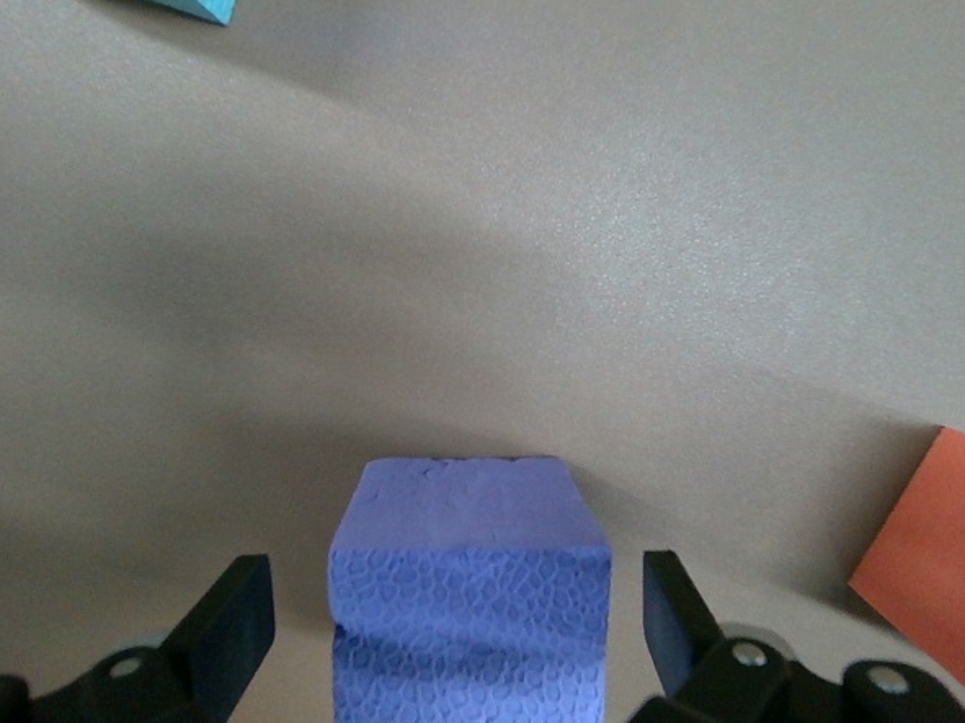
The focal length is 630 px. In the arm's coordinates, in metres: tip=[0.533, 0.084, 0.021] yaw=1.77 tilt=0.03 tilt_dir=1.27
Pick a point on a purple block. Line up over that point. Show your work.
Purple block: pixel (472, 563)
Where the gripper would land: (458, 563)
Offset right in the image ≈ 0.004 m
Offset up in the image ≈ 0.015 m
Image right, in the arm's axes = (cos(yaw), sin(yaw)) = (cos(1.77), sin(1.77)) = (-0.198, 0.980)
Image up, in the arm's axes = (-sin(yaw), cos(yaw)) = (-0.980, -0.198)
Move = offset right × image right + offset up × image up = 0.004 × (-0.198, 0.980) + 0.015 × (-0.980, -0.198) = (-0.015, 0.001) m
Target = tip + move = (0.533, 0.084) + (-0.015, 0.001) = (0.518, 0.085) m
Distance to move = √((-0.015)² + 0.001²) = 0.015 m
Lined up already (within 0.02 m)? 0.015 < 0.02, so yes
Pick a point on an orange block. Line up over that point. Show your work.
Orange block: pixel (938, 572)
Where the gripper would land: (458, 563)
Offset right in the image ≈ 0.135 m
Offset up in the image ≈ -0.010 m
Image right, in the arm's axes = (cos(yaw), sin(yaw)) = (cos(1.77), sin(1.77)) = (-0.198, 0.980)
Image up, in the arm's axes = (-sin(yaw), cos(yaw)) = (-0.980, -0.198)
Move = offset right × image right + offset up × image up = 0.135 × (-0.198, 0.980) + (-0.010) × (-0.980, -0.198) = (-0.017, 0.134) m
Target = tip + move = (0.533, 0.084) + (-0.017, 0.134) = (0.516, 0.218) m
Distance to move = √((-0.017)² + 0.134²) = 0.135 m
Lined up already (within 0.02 m)? 0.135 ≥ 0.02, so no
